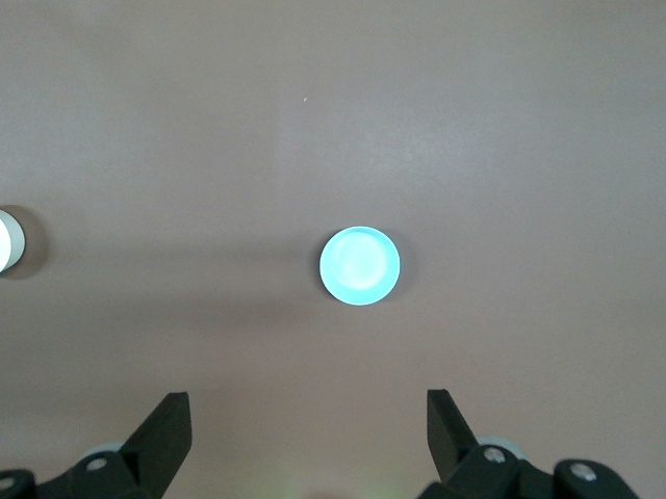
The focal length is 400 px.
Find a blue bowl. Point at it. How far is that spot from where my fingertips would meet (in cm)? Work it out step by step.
Where the fingertips would meet: at (309, 397), depth ≈ 16.4 cm
Blue bowl: at (358, 267), depth ≈ 63.2 cm
Forward = object depth - fingertip depth = 63.2 - 16.4 = 46.8 cm
Right of the fingertips ≈ 4.7 cm
Down from the fingertips ≈ -3.4 cm
Distance = √(forward² + right² + down²) = √(46.8² + 4.7² + (-3.4)²) = 47.2 cm
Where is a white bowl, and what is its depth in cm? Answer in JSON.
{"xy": [7, 240], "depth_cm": 59.4}
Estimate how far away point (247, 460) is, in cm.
69.2
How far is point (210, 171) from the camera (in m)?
0.618
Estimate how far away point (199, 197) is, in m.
0.624
